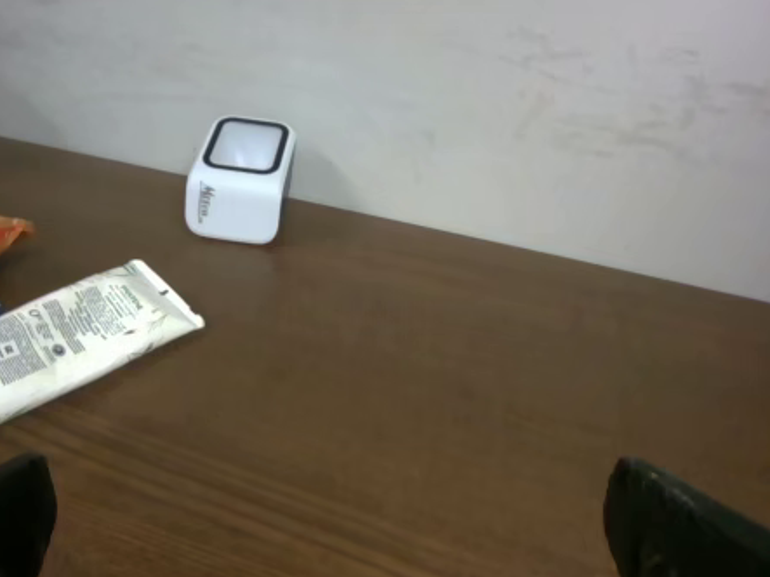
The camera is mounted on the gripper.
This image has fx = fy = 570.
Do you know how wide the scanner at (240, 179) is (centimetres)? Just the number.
9.4
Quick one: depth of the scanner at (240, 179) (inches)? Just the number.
20.5
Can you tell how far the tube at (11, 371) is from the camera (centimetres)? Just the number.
30.8
